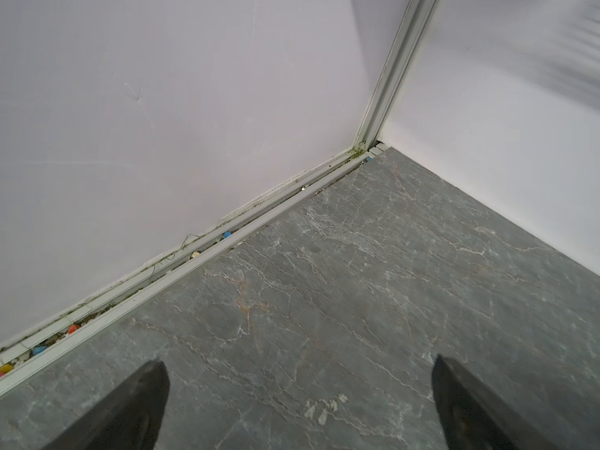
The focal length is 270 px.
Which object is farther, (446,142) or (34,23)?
(446,142)

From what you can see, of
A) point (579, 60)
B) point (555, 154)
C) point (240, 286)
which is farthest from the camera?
point (555, 154)

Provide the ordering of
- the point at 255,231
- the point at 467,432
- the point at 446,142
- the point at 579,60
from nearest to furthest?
the point at 467,432 < the point at 255,231 < the point at 579,60 < the point at 446,142

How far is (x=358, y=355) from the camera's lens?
243 mm

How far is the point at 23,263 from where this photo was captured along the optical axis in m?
0.198

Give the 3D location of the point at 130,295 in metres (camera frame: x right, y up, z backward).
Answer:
(-0.173, -0.067, -0.269)

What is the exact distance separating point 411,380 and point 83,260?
1.006ft

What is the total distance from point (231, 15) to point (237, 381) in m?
0.272

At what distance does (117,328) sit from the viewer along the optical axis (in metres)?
0.211

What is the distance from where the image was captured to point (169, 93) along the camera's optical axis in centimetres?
21.3

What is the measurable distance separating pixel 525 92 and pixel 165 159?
1.624ft

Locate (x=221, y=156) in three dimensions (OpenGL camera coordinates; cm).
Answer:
(-8.8, 7.1, -29.8)

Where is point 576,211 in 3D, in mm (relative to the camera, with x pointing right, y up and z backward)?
(417, 19, -414)

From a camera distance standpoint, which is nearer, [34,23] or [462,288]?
[34,23]

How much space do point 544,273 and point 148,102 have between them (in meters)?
0.509

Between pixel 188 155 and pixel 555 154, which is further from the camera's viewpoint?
pixel 555 154

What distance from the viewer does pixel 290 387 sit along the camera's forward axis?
8.37 inches

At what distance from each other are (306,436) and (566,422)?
240mm

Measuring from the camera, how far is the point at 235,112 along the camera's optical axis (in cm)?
27.8

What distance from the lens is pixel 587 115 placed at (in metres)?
0.370

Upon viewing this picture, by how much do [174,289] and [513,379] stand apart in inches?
12.99

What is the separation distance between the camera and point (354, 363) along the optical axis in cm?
23.7

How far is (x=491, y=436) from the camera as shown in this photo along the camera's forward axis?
0.065m
